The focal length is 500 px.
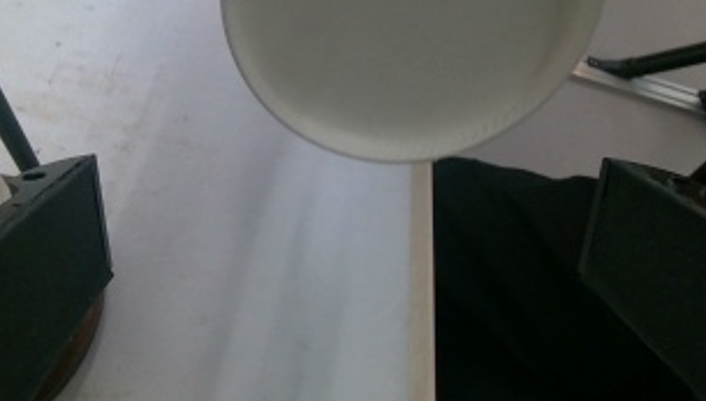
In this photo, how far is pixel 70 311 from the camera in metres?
0.08

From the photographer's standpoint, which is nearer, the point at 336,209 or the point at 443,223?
the point at 336,209

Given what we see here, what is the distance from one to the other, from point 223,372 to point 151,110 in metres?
0.13

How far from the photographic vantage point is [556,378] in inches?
15.45

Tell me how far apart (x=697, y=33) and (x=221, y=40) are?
1.70 metres

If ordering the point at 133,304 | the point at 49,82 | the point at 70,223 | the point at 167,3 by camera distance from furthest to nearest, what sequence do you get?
the point at 167,3
the point at 49,82
the point at 133,304
the point at 70,223

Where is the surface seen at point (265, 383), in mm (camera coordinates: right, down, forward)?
(-35, 72, 201)

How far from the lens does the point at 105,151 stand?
227mm

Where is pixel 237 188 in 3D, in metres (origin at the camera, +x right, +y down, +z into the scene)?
(-0.056, -0.006, 0.237)

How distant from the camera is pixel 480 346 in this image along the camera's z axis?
404mm

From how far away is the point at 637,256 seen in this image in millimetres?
77

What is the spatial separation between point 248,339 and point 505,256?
245mm

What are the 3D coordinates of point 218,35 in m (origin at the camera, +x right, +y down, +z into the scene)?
(-0.078, -0.096, 0.281)

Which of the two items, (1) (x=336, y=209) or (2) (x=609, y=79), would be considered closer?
(1) (x=336, y=209)

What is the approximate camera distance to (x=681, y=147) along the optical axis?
4.169 ft

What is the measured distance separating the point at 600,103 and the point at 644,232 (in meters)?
1.34

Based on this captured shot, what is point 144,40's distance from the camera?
0.870 feet

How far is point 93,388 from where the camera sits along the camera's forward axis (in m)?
0.18

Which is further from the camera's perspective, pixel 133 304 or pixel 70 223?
pixel 133 304

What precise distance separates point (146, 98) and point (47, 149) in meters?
0.05

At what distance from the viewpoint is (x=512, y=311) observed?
39.9cm

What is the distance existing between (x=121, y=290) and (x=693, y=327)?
192mm

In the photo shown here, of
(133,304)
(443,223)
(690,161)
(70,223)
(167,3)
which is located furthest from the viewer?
(690,161)
